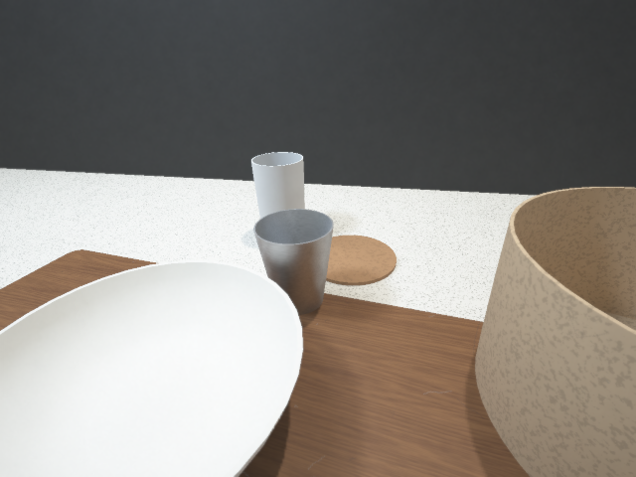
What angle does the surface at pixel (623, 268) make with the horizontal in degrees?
~89 deg

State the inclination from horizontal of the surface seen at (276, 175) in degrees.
~89 deg

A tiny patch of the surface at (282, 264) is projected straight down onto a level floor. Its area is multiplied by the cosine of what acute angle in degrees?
~82 deg

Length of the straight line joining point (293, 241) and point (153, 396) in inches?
~6 inches

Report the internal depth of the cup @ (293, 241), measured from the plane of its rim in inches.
~3 inches

